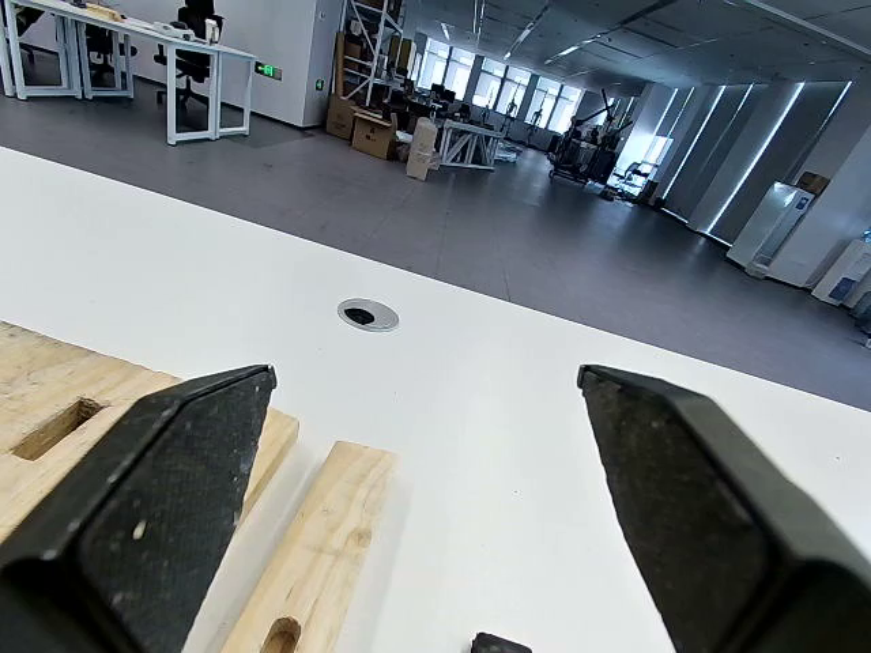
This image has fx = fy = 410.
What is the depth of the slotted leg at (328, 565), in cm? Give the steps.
Real size ≈ 3.6 cm
Opposite edges: (281, 539), (356, 581)
Size in pixels = sqrt((356 - 281)^2 + (581 - 539)^2) = 86 px
Depth = focal length * real size / size in pixels = 410 * 3.6 / 86 = 17.2 cm
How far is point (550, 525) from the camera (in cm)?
24.4
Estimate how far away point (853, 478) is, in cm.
38.9
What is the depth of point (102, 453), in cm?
5.7
